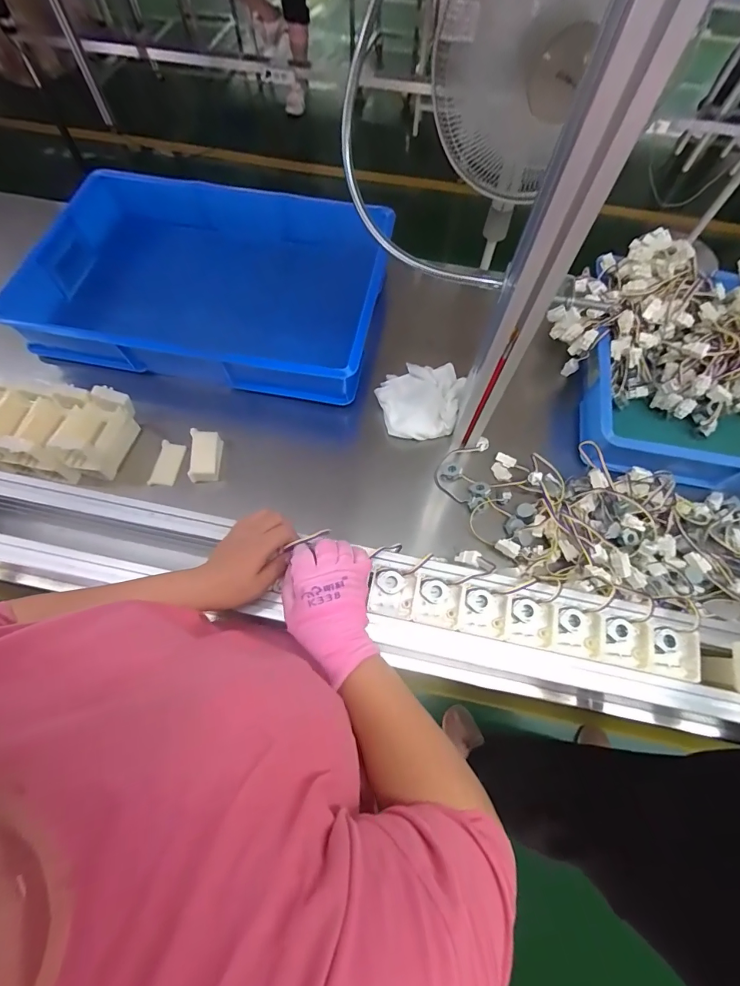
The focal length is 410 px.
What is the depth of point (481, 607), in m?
0.441
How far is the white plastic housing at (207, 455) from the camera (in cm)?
63.9
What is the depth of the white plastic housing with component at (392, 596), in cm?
45.5
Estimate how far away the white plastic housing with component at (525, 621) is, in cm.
44.7
